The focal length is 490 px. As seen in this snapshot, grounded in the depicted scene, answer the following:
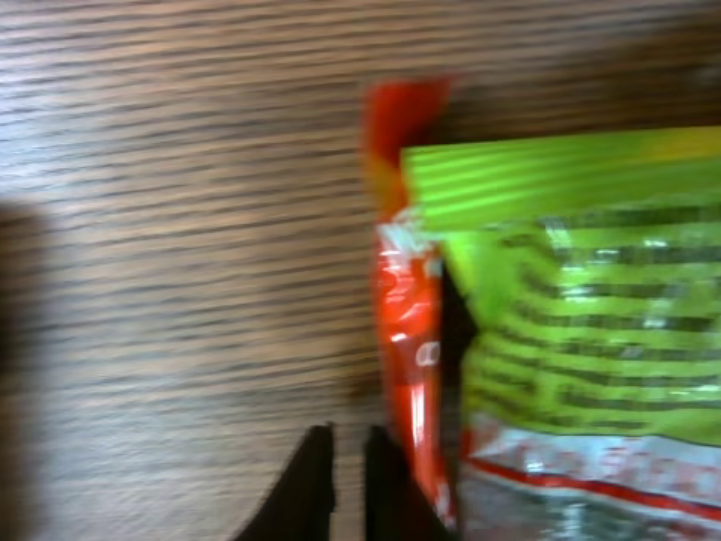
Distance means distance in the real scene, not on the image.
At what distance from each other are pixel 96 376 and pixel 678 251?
4.13 inches

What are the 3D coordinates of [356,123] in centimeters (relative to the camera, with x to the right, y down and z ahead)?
(-0.1, -2.6, 8.7)

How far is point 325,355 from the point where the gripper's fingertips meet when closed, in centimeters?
1.9

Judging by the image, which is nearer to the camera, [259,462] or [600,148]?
[600,148]

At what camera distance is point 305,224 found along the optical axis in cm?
9.2

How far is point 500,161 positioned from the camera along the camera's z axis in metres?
0.060

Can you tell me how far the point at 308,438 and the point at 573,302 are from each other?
0.048 metres

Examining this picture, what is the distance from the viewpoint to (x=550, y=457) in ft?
0.264

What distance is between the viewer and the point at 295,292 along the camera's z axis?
97 millimetres

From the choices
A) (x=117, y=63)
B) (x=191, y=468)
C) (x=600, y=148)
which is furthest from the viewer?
(x=191, y=468)

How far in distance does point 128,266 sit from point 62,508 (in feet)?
0.207

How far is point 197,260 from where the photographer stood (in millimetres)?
93

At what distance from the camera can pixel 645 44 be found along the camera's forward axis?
86 millimetres

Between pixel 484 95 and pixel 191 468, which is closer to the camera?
pixel 484 95

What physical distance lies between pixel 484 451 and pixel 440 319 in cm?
2.5

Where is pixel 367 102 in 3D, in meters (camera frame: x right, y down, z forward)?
(0.001, -0.030, 0.086)

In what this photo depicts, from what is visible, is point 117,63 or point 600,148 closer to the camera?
point 600,148

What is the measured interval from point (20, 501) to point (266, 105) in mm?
105

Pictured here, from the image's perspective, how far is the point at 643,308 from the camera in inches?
2.64

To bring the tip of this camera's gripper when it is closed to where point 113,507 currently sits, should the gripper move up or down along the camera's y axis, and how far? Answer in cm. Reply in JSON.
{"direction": "down", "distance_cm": 2.0}

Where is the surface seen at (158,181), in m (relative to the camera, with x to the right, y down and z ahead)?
(-0.037, -0.016, 0.088)

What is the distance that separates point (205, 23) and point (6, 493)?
4.33 inches

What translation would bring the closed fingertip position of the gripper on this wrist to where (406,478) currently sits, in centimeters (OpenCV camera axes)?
(0.9, -0.5, -2.5)

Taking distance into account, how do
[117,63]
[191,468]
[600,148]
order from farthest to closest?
[191,468]
[117,63]
[600,148]

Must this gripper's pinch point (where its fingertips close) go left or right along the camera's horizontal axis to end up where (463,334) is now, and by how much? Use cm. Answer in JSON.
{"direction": "right", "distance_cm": 2.3}

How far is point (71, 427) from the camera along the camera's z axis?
4.05 inches

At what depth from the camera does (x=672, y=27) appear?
86 millimetres
